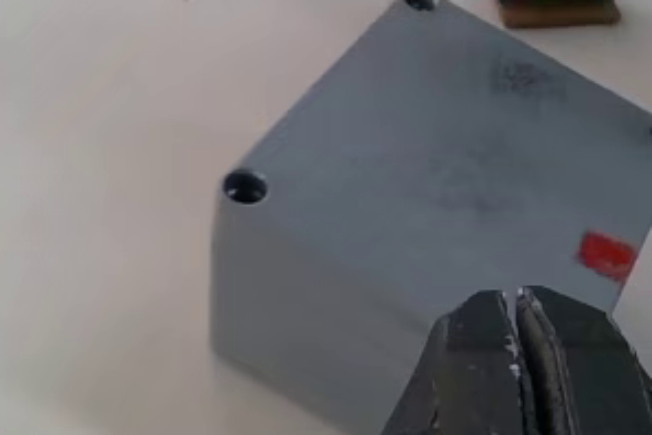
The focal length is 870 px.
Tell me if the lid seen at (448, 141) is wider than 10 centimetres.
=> no
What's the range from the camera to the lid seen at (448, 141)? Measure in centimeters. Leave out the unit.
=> 16.6
